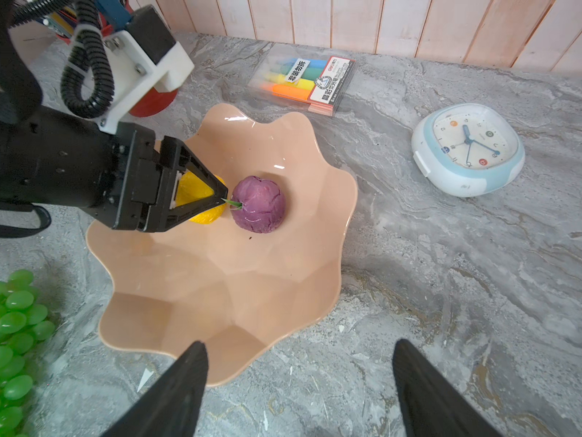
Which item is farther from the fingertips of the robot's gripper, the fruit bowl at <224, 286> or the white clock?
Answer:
white clock
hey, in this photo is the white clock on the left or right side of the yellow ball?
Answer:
right
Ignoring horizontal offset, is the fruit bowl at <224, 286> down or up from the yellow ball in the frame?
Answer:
down
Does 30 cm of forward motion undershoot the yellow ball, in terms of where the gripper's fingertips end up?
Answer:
no
